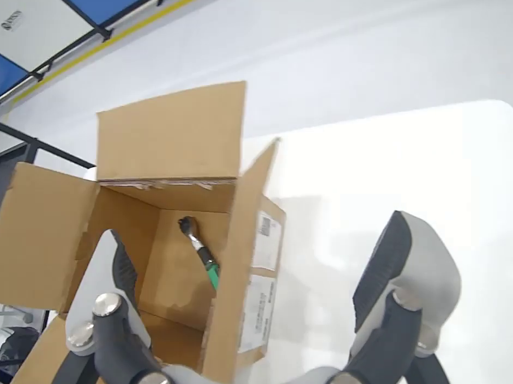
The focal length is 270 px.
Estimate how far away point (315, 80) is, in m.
1.300
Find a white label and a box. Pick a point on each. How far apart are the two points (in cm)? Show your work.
White label: pixel (259, 301), depth ≈ 37.4 cm
Box: pixel (167, 161), depth ≈ 37.5 cm
Difference across the image ≈ 23.7 cm
Depth difference = 37.5 - 37.4 = 0.1 cm
Distance = sqrt(difference across the image^2 + depth difference^2) = sqrt(23.7^2 + 0.1^2) = 23.7 cm
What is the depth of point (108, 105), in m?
2.038
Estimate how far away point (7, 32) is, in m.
2.331
